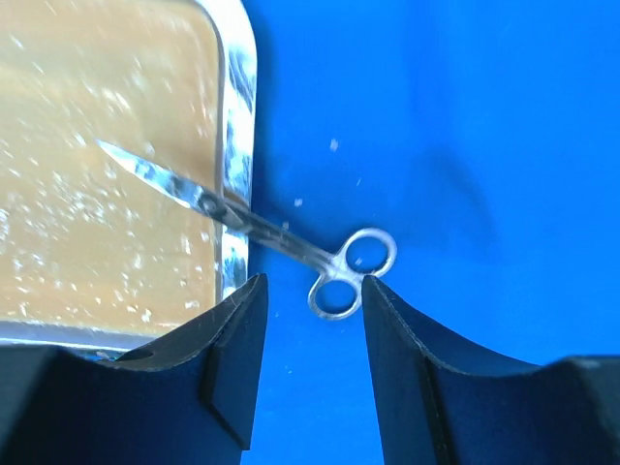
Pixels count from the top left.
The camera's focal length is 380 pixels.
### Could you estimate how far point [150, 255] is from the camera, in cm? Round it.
Estimated at 19 cm.

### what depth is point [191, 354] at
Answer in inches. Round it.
It's about 3 in away.

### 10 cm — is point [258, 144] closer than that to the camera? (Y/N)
N

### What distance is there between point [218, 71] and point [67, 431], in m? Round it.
Best guess: 0.15 m.

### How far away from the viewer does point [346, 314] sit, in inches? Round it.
Around 8 in.

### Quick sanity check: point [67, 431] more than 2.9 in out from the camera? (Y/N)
N

